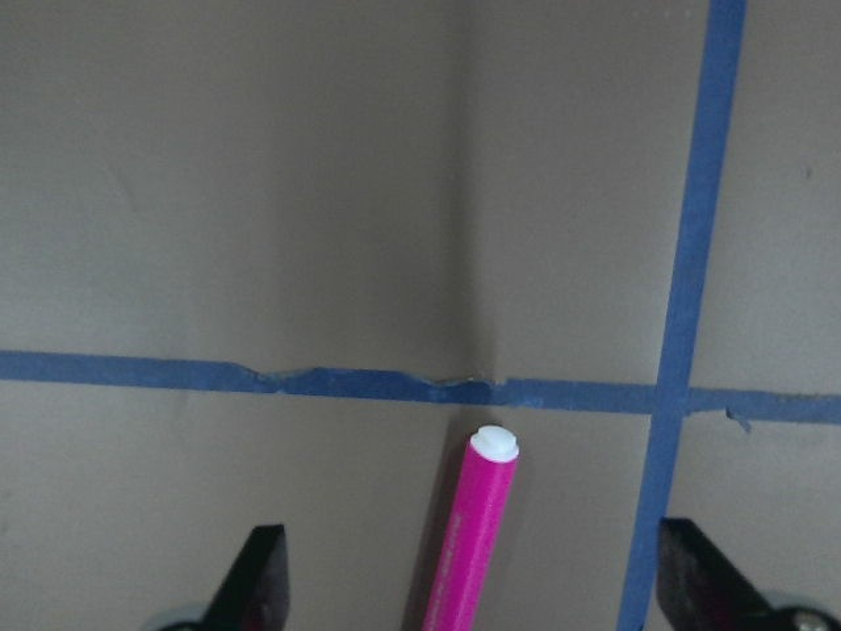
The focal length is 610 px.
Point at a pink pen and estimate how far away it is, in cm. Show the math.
Location: (489, 466)
Opposite edges: (449, 525), (494, 538)
Apparent size = sqrt((494 - 449)^2 + (538 - 525)^2) = 47 px
Actual size ≈ 1.5 cm
Depth = focal length * actual size / apparent size = 610 * 1.5 / 47 = 19.5 cm
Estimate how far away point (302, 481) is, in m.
0.203
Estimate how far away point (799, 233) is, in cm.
17.8
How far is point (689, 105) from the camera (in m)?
0.170
